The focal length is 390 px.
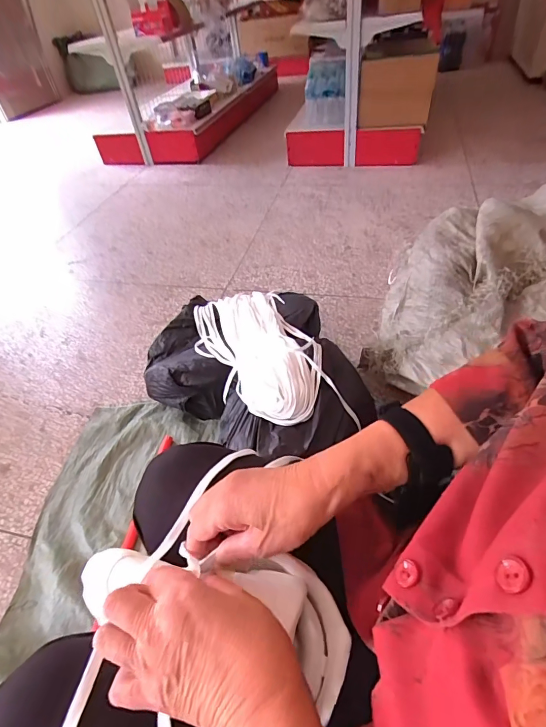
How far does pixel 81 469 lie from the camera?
38.23 inches

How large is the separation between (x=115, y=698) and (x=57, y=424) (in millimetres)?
980

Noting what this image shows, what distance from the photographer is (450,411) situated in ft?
1.01

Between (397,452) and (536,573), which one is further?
(397,452)

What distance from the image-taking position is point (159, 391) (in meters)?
1.00

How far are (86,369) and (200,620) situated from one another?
3.797ft

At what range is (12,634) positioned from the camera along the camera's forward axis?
71.8 cm

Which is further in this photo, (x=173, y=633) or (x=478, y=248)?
(x=478, y=248)

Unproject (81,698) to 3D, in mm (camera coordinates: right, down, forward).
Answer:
(-129, 226, 265)

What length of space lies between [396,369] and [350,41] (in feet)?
6.59

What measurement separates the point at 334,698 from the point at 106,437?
2.949 ft

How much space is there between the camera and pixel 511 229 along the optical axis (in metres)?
0.83

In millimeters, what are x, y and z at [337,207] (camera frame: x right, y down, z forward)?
(340, -821, 2066)

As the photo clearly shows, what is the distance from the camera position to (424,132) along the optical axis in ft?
7.85

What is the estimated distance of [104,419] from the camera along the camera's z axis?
1.08m

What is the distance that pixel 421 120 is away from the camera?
2284 mm

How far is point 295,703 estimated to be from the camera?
0.710 ft

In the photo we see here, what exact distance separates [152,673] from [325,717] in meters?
0.12

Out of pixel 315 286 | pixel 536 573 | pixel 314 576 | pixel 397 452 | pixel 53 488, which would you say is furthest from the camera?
pixel 315 286

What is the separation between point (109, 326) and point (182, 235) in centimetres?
67.0

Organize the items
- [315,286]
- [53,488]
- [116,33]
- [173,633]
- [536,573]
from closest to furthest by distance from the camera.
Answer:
[536,573], [173,633], [53,488], [315,286], [116,33]

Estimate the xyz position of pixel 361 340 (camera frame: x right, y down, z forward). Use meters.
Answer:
(0.281, -0.073, 1.247)

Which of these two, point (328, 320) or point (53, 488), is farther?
point (328, 320)
